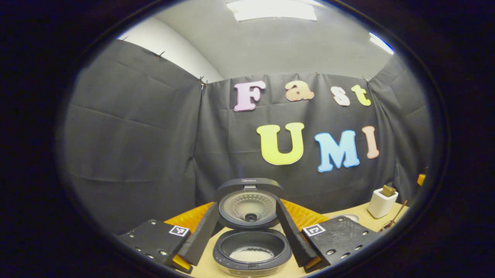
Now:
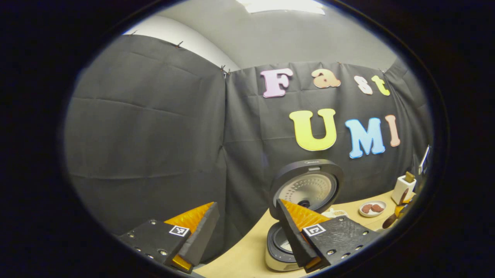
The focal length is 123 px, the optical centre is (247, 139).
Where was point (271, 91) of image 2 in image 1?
[242, 105]
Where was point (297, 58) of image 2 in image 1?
[276, 69]
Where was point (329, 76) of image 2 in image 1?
[303, 88]
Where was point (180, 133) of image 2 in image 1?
[152, 144]
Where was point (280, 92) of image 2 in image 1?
[250, 106]
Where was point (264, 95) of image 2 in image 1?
[235, 108]
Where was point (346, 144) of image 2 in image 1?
[314, 158]
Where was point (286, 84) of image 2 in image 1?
[257, 97]
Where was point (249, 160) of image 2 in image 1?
[216, 172]
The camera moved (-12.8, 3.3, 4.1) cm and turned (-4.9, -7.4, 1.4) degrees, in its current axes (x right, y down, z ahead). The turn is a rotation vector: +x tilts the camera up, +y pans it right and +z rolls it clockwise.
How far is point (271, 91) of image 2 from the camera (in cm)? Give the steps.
Match in image 1: (242, 105)
Lens distortion: too large to triangulate
Depth by eye ≈ 97.0 cm
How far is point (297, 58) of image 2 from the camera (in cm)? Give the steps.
Match in image 1: (276, 69)
Lens distortion: too large to triangulate
Depth by eye ≈ 206.1 cm
